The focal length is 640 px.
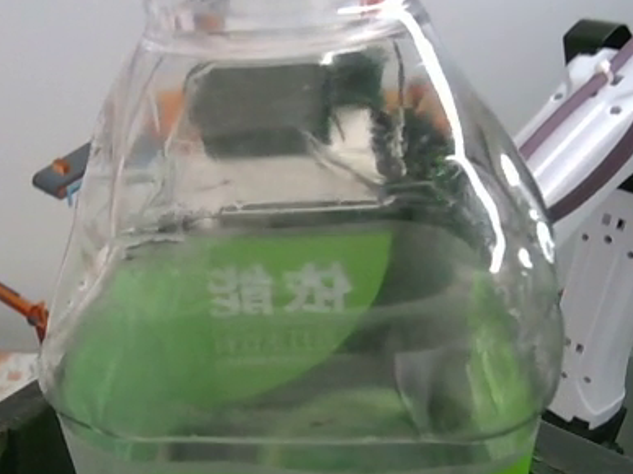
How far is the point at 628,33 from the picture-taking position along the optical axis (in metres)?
0.40

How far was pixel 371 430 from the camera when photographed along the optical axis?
0.07 meters

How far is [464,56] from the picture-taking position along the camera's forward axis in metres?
0.73

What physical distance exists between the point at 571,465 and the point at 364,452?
33 millimetres

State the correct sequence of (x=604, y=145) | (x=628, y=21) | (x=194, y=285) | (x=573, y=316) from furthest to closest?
1. (x=628, y=21)
2. (x=573, y=316)
3. (x=604, y=145)
4. (x=194, y=285)

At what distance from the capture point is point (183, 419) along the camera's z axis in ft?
0.23

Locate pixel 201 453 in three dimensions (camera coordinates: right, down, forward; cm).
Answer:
(-1.3, 2.5, 7.0)

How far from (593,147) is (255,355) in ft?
1.07

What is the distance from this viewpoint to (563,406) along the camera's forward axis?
532mm

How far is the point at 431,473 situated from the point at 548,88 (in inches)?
29.56

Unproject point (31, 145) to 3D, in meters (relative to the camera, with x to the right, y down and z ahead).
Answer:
(-0.343, -0.111, 0.747)

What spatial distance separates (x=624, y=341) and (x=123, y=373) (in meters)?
0.51

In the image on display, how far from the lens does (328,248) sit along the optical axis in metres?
0.07

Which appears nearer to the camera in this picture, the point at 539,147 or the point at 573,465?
the point at 573,465

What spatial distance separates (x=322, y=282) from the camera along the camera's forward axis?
70 millimetres

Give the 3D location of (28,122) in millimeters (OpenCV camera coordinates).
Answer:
(-340, -136, 734)

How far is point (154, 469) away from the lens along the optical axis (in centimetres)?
7.1

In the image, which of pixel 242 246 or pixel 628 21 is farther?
pixel 628 21

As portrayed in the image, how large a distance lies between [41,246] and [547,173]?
66.0 centimetres

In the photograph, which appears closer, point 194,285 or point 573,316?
point 194,285

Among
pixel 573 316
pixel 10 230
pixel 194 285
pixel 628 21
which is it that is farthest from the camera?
pixel 10 230

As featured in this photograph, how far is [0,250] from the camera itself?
31.47 inches

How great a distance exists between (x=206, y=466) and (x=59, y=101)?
74.1cm
